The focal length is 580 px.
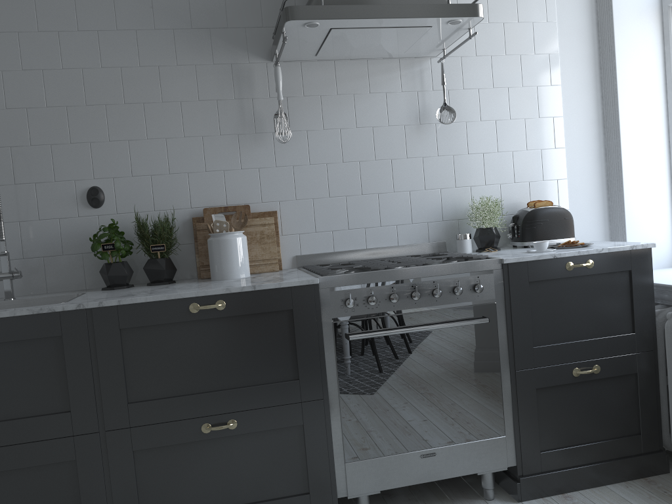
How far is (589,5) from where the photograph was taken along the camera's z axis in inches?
123

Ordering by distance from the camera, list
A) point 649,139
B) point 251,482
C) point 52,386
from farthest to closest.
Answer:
1. point 649,139
2. point 251,482
3. point 52,386

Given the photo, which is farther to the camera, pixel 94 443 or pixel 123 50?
pixel 123 50

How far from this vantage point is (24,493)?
2083mm

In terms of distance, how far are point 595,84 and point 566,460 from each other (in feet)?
6.44

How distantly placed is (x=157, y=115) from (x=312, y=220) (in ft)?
2.87

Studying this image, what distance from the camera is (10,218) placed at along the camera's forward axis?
2.60m

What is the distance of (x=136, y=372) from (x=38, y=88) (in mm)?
1391

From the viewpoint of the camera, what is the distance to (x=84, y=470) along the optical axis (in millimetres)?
2111

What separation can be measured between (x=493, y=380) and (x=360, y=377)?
573 mm

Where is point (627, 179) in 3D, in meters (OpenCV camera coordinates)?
(1.56, -0.39, 3.11)

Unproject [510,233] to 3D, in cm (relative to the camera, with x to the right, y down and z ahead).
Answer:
(90, -10, 300)

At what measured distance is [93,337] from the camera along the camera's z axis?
2.10 metres

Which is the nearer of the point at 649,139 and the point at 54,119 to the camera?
the point at 54,119

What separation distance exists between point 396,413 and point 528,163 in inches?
61.2

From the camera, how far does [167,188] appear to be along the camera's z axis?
2726mm

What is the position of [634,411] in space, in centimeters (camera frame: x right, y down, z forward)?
(132, 71, 257)

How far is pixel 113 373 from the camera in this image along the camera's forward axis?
2.12 metres

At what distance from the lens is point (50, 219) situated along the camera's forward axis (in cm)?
263

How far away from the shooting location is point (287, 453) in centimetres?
227

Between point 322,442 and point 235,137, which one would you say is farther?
point 235,137

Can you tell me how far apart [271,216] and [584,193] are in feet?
5.60

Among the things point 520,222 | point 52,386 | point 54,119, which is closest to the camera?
point 52,386
